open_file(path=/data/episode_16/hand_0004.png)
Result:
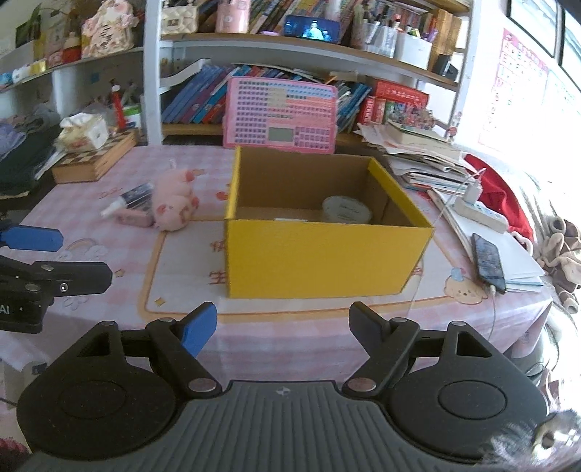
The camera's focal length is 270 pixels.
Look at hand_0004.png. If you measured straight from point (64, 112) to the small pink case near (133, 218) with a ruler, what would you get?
Straight line: 73 centimetres.

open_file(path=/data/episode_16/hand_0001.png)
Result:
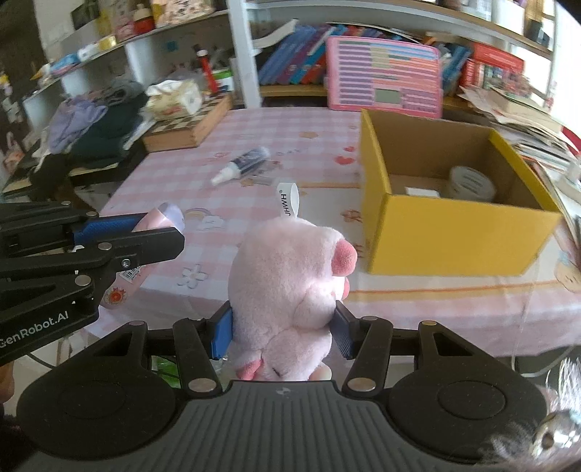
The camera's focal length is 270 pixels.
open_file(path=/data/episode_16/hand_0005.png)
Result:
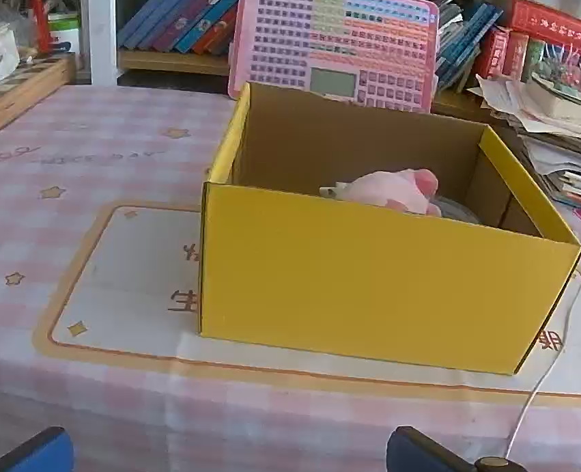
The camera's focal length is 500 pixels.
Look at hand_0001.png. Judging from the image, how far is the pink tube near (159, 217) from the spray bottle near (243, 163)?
My estimate is 32 centimetres.

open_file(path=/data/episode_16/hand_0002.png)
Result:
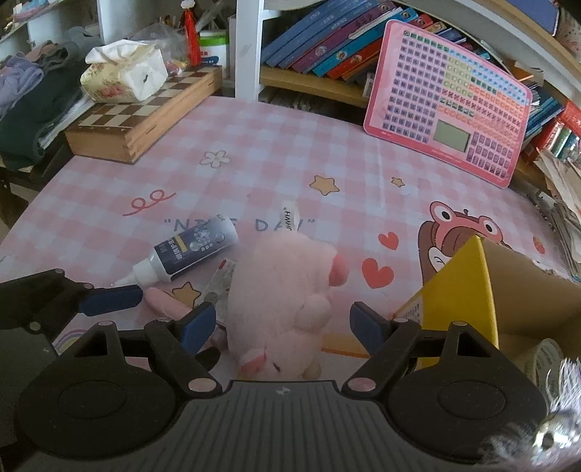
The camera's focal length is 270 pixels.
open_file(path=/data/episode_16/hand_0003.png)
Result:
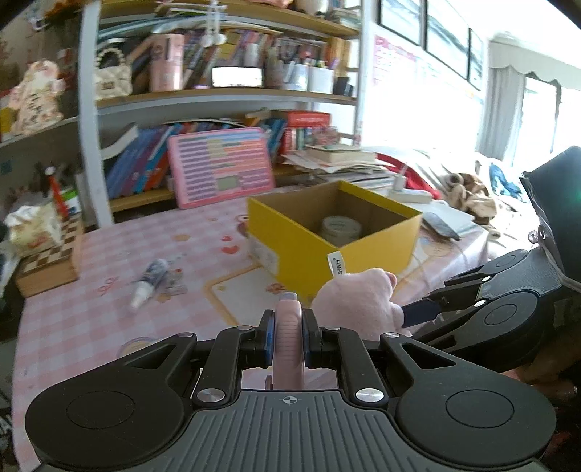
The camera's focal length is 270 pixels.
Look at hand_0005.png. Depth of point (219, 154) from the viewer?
About 31 centimetres from the camera.

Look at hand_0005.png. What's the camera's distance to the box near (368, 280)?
About 31 centimetres from the camera.

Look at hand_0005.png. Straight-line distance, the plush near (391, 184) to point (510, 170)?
It's about 12 centimetres.

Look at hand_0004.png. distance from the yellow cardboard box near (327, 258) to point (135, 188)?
Straight line: 37 centimetres.

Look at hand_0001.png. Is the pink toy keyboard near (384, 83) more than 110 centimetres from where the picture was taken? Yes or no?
No.

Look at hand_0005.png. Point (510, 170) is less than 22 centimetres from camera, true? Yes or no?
No.

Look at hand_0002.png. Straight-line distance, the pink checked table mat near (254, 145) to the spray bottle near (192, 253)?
About 20 centimetres, straight-line.

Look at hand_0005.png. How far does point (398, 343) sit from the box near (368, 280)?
About 6 centimetres apart.

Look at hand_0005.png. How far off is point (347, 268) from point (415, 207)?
Just about 9 centimetres.

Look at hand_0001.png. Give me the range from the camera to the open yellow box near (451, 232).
Somewhere near 23 centimetres.

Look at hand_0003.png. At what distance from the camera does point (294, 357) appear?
The camera is 11 centimetres from point (294, 357).

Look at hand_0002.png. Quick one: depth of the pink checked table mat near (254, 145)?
Close to 35 centimetres.

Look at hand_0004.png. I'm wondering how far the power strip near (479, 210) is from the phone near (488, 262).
roughly 19 centimetres

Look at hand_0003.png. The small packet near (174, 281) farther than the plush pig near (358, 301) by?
23 centimetres, approximately.

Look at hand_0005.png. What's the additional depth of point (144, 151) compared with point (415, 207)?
I'd say 21 centimetres.

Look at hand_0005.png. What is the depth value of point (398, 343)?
It's about 33 centimetres away.

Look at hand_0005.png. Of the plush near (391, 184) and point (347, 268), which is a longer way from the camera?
Probably the plush near (391, 184).

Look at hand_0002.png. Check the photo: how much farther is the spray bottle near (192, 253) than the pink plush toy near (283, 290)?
It's 5 centimetres deeper.

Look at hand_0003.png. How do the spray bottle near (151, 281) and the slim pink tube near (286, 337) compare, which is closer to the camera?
The slim pink tube.

